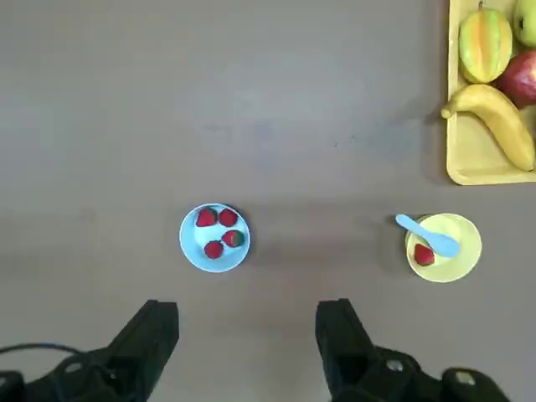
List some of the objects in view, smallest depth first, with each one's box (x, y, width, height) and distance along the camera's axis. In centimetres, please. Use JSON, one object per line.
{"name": "yellow striped fruit", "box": [459, 8, 54, 76], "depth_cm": 46.3}
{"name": "yellow banana", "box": [441, 84, 95, 88], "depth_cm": 49.3}
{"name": "yellow tray", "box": [446, 0, 90, 185], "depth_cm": 54.4}
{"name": "red strawberry", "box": [414, 244, 21, 22], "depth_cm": 54.6}
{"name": "blue spoon", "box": [395, 214, 66, 44], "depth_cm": 54.6}
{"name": "red strawberry", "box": [219, 209, 19, 18], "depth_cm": 54.7}
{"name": "yellow bowl", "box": [405, 214, 77, 69], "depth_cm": 54.7}
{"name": "red strawberry", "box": [196, 208, 22, 19], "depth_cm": 54.9}
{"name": "red strawberry", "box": [222, 230, 23, 17], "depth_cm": 55.1}
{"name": "red strawberry", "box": [204, 240, 20, 20], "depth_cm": 55.8}
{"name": "blue bowl", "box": [178, 204, 72, 69], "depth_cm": 57.2}

